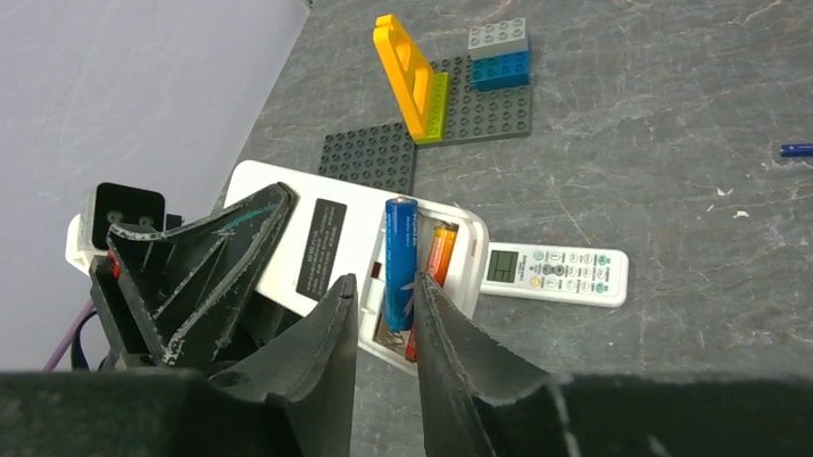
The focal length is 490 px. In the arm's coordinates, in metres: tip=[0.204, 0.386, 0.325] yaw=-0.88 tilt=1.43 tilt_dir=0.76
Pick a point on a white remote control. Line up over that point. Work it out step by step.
White remote control: at (555, 273)
Going straight down, the gripper lands at: (393, 291)
Gap right in the image ≈ 0.030 m
Gap up in the image ≈ 0.122 m
Image right, in the arm's axes = (cos(yaw), sin(yaw)) = (cos(-0.88), sin(-0.88)) = (0.637, -0.771)
Image up, in the arm's axes = (-sin(yaw), cos(yaw)) = (0.771, 0.637)
Move = gap right · image right + gap up · image up = 0.030 · (0.637, -0.771) + 0.122 · (0.771, 0.637) = (0.113, 0.055) m
New position = tip + move = (0.204, 0.386) + (0.113, 0.055) = (0.317, 0.441) m
Length of the move = √(0.113² + 0.055²) = 0.126 m
Lined up before the move (within 0.02 m)? 0.126 ≥ 0.02, so no
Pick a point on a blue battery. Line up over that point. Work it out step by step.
Blue battery: at (401, 207)
Going straight down, the gripper lands at: (393, 291)
Gap right in the image ≈ 0.010 m
Gap up in the image ≈ 0.019 m
Image right, in the arm's axes = (cos(yaw), sin(yaw)) = (cos(-0.88), sin(-0.88)) = (0.637, -0.771)
Image up, in the arm's axes = (-sin(yaw), cos(yaw)) = (0.771, 0.637)
Move = gap right · image right + gap up · image up = 0.010 · (0.637, -0.771) + 0.019 · (0.771, 0.637) = (0.021, 0.004) m
New position = tip + move = (0.204, 0.386) + (0.021, 0.004) = (0.225, 0.390) m
Length of the move = √(0.021² + 0.004²) = 0.021 m
Lined up before the move (within 0.02 m)? 0.021 ≥ 0.02, so no
